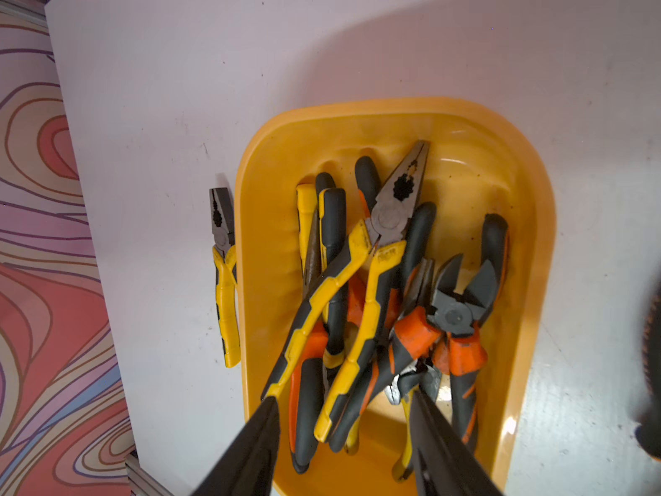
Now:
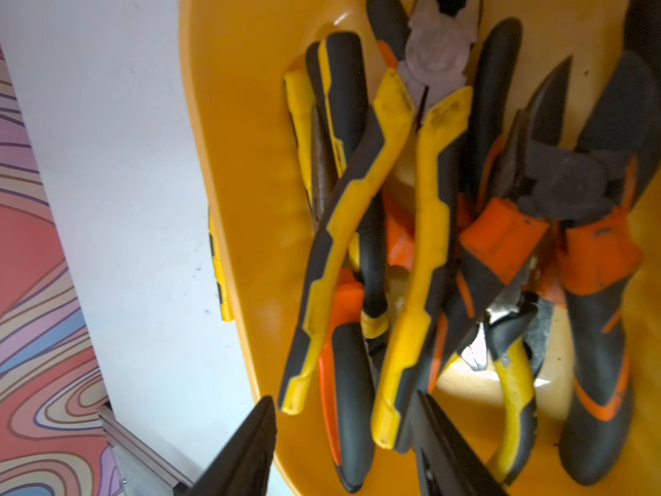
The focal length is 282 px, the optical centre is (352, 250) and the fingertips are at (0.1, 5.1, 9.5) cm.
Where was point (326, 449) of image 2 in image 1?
[287, 439]
